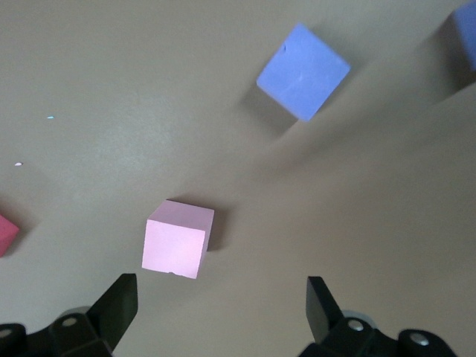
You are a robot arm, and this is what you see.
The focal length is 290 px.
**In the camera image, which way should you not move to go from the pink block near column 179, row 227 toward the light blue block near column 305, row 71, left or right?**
left

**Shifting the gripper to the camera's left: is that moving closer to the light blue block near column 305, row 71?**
no

